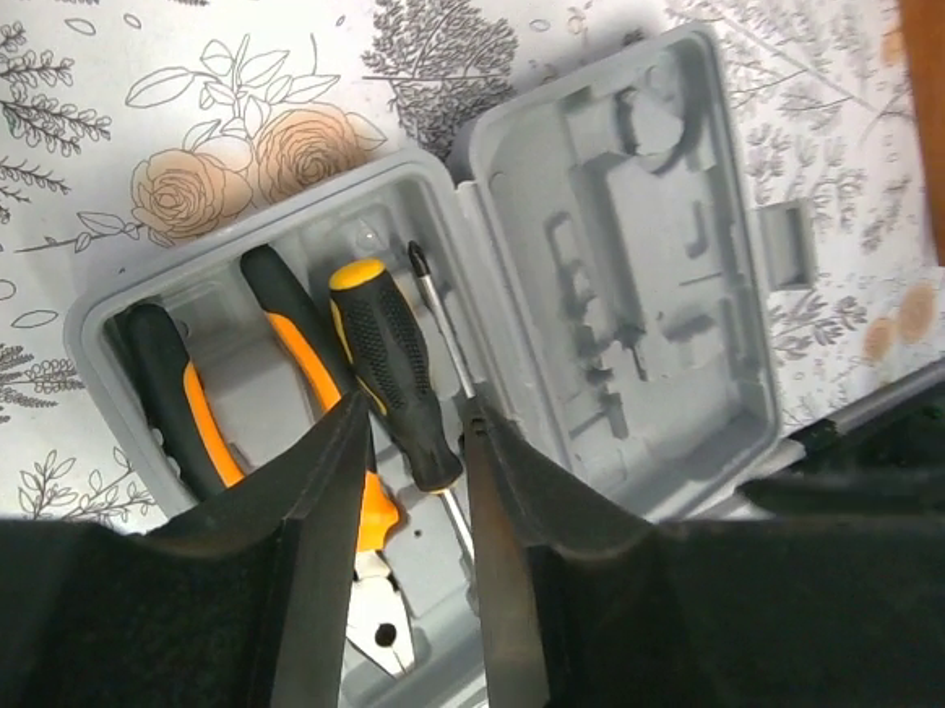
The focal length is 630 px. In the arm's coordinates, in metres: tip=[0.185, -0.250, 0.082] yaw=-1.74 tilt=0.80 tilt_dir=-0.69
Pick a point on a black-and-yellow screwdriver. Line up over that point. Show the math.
Black-and-yellow screwdriver: pixel (377, 325)
Going straight down, the gripper lands at: (337, 356)
Error right in the picture ≈ 0.009 m
Error up in the picture ≈ 0.010 m
Picture right, in the arm's axes = (cos(yaw), sin(yaw)) = (cos(-1.74), sin(-1.74)) = (-0.168, -0.986)
Picture up, in the arm's axes = (-sin(yaw), cos(yaw)) = (0.986, -0.168)
Move = error right · picture right + error up · picture up = 0.009 · (-0.168, -0.986) + 0.010 · (0.986, -0.168) = (0.008, -0.011) m
Target = tip + move = (0.185, -0.250) + (0.008, -0.011) = (0.193, -0.261) m
Length of the move = √(0.008² + (-0.011)²) = 0.014 m
Already lined up (within 0.02 m)? 0.014 < 0.02, so yes
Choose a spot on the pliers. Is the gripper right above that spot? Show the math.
Pliers: pixel (168, 382)
Going straight down, the gripper lands at: (337, 356)
Error right in the picture ≈ -0.049 m
Error up in the picture ≈ -0.002 m
Picture right, in the arm's axes = (cos(yaw), sin(yaw)) = (cos(-1.74), sin(-1.74)) = (-0.168, -0.986)
Picture up, in the arm's axes = (-sin(yaw), cos(yaw)) = (0.986, -0.168)
Move = error right · picture right + error up · picture up = -0.049 · (-0.168, -0.986) + (-0.002) · (0.986, -0.168) = (0.006, 0.049) m
Target = tip + move = (0.185, -0.250) + (0.006, 0.049) = (0.191, -0.201) m
Length of the move = √(0.006² + 0.049²) = 0.049 m
Lined up (within 0.02 m)? 0.049 ≥ 0.02, so no
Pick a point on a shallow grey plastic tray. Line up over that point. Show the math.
Shallow grey plastic tray: pixel (604, 276)
Going straight down, the gripper lands at: (337, 356)
Error right in the picture ≈ 0.115 m
Error up in the picture ≈ 0.017 m
Picture right, in the arm's axes = (cos(yaw), sin(yaw)) = (cos(-1.74), sin(-1.74)) = (-0.168, -0.986)
Picture up, in the arm's axes = (-sin(yaw), cos(yaw)) = (0.986, -0.168)
Move = error right · picture right + error up · picture up = 0.115 · (-0.168, -0.986) + 0.017 · (0.986, -0.168) = (-0.003, -0.116) m
Target = tip + move = (0.185, -0.250) + (-0.003, -0.116) = (0.182, -0.366) m
Length of the move = √((-0.003)² + (-0.116)²) = 0.116 m
Already lined up (within 0.02 m)? 0.116 ≥ 0.02, so no
